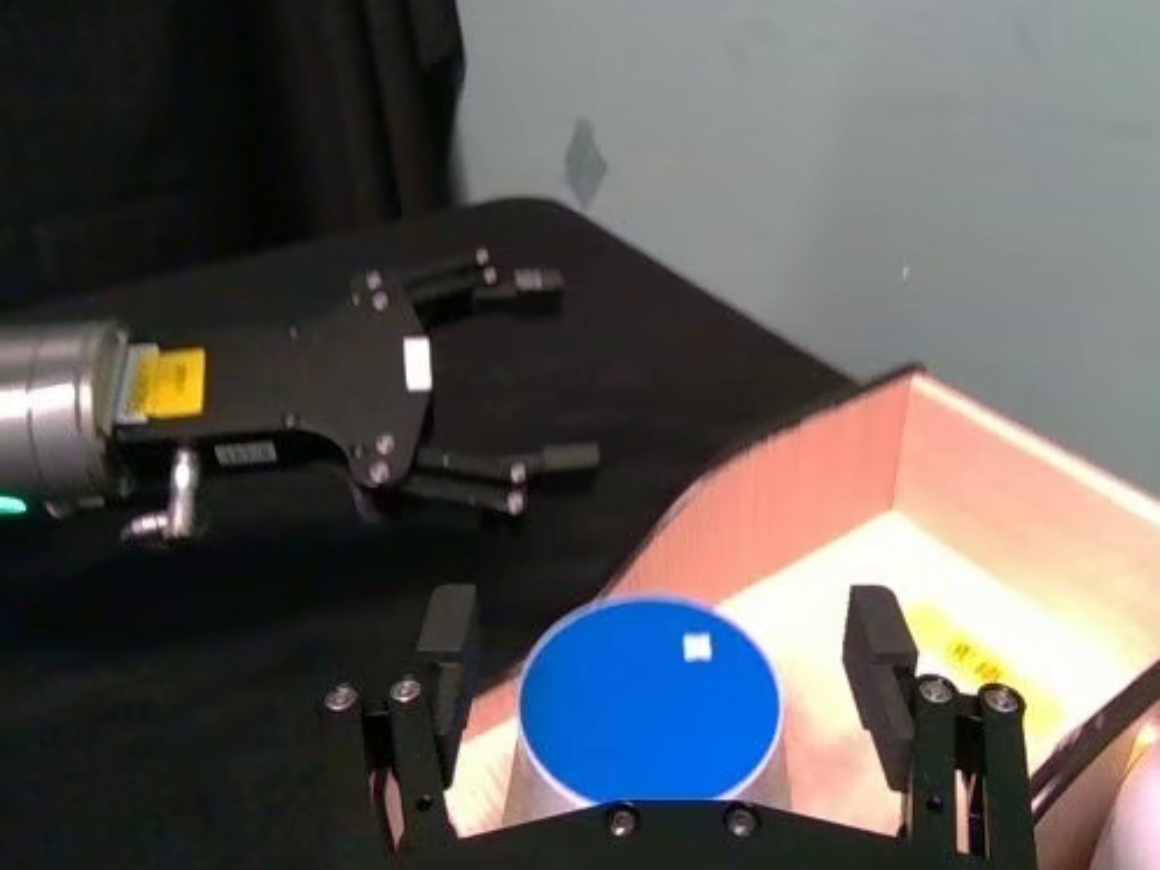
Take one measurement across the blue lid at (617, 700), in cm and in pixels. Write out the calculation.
True span ≈ 5.2 cm
Edge pixels: (518, 705), (777, 694)
Apparent span = √((777 - 518)² + (705 - 694)²) = 259 px
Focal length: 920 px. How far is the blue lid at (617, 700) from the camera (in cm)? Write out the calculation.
Depth = focal length × true span / apparent span = 920 × 5.2 / 259 = 18.5 cm
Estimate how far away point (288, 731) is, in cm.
34.1
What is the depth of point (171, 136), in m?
0.824
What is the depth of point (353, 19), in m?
0.851
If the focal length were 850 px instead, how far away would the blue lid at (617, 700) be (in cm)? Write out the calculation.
Depth = focal length × true span / apparent span = 850 × 5.2 / 259 = 17.1 cm
